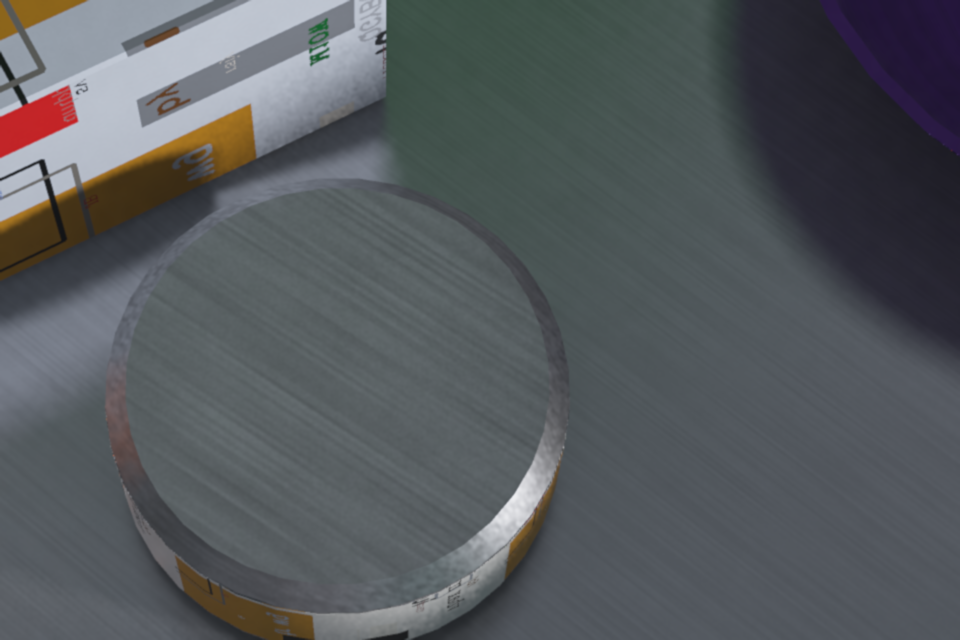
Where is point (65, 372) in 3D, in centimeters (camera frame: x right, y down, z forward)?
(-8.1, 1.0, 48.7)

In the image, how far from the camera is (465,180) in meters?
0.506

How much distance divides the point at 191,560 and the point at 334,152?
0.104m

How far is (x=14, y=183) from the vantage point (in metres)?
0.461

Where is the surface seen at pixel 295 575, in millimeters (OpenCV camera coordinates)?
(-32, 45, 437)

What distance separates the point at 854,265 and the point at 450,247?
0.297 ft

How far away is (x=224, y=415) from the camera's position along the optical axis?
448mm

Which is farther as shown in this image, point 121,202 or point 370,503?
point 121,202

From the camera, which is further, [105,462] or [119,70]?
[105,462]

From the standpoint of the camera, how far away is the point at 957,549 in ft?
1.575

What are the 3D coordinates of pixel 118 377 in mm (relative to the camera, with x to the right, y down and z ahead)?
(-66, 10, 451)

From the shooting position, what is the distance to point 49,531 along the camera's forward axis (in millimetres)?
475

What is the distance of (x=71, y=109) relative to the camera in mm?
448

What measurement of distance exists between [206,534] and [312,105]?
10.1 centimetres

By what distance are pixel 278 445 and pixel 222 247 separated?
0.040m

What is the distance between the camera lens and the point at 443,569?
17.33 inches

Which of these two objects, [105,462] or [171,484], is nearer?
[171,484]

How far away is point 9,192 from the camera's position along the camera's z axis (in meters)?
0.463

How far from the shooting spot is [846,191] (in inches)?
20.01

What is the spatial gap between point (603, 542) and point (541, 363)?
0.145 feet

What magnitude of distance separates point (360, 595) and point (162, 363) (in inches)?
2.21
